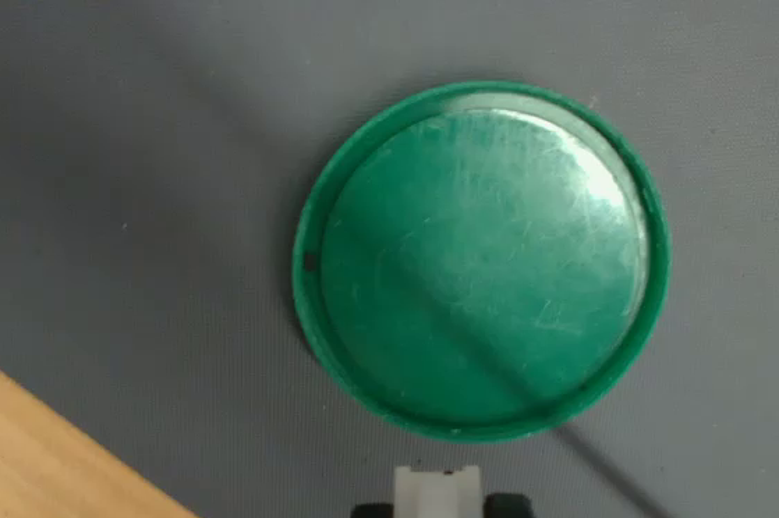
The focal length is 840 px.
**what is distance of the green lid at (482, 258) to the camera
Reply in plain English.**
The estimated depth of the green lid at (482, 258) from the camera is 19.5 cm.

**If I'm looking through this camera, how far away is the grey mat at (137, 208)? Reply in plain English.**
Measured from the camera, the grey mat at (137, 208) is 19.4 cm away.

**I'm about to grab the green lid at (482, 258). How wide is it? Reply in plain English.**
Width-wise, the green lid at (482, 258) comes in at 8.6 cm.

